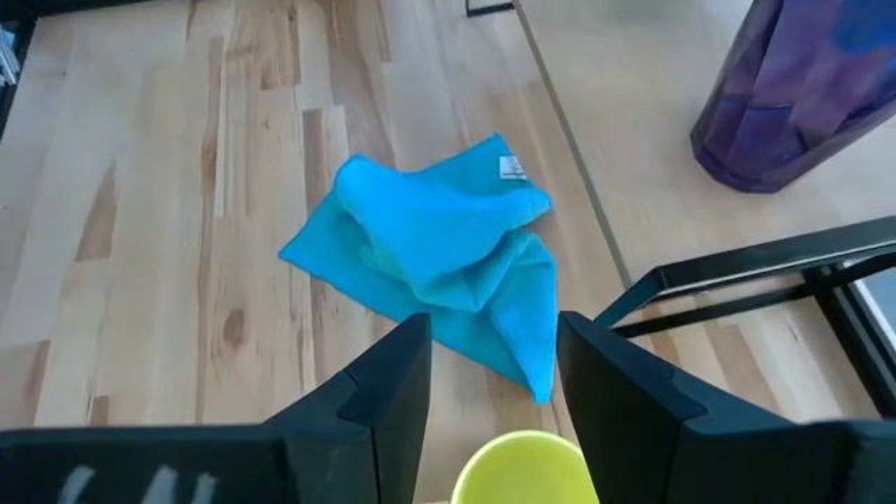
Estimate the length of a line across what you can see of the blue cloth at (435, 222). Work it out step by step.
True size ≈ 20.5 cm
Endpoints: (339, 169), (554, 289)
Size in pixels = sqrt((554 - 339)^2 + (289 - 169)^2) = 246 px
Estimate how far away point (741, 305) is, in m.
0.372
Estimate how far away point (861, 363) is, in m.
0.341
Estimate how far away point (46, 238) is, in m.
0.421
